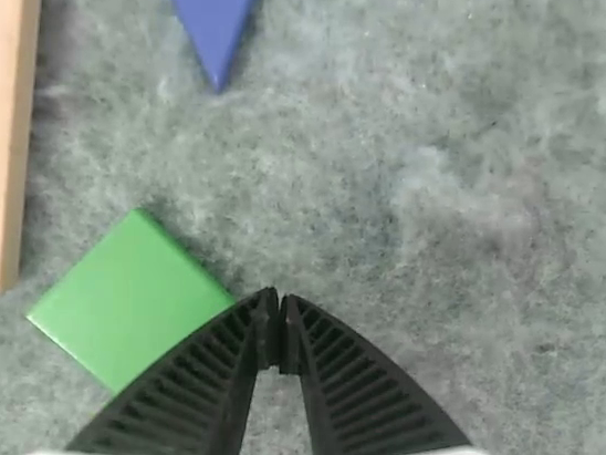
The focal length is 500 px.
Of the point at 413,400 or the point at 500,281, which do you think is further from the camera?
the point at 500,281

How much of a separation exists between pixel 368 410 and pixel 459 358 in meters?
0.058

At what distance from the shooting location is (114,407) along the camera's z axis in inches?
3.39

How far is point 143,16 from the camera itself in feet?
0.398

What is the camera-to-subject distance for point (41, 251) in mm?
124

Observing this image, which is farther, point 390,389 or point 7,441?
point 7,441

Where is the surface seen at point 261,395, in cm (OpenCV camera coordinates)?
(-1.1, 4.4, 13.3)

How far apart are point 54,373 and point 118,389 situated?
0.023 m

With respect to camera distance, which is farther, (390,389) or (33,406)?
(33,406)

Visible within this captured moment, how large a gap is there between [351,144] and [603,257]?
0.254ft

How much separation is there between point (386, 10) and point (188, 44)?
0.051 m

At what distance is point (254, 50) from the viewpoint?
0.412ft

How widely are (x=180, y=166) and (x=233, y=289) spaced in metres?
0.034

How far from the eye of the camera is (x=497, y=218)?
13.5 centimetres

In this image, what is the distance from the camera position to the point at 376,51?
0.423 feet

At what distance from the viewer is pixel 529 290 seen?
13.8cm

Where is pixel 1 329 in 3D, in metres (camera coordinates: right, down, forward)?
(-0.075, 0.025, 0.125)

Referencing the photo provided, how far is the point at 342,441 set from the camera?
8.2 cm

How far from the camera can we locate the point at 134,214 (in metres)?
0.115

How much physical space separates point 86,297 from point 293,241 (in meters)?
0.051

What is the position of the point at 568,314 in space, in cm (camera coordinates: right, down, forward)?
(7.4, 2.4, 14.0)
